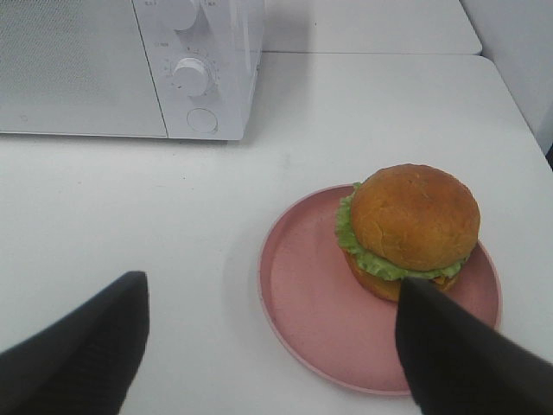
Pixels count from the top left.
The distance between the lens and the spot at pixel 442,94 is 575 millimetres.
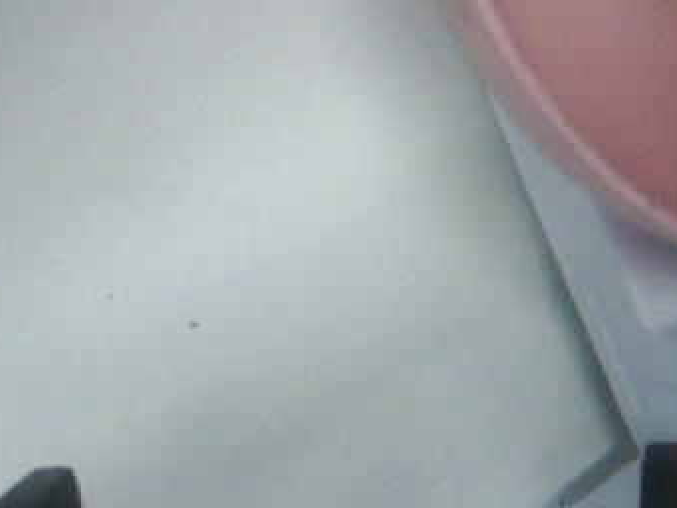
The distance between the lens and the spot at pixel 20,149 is 240 millimetres.
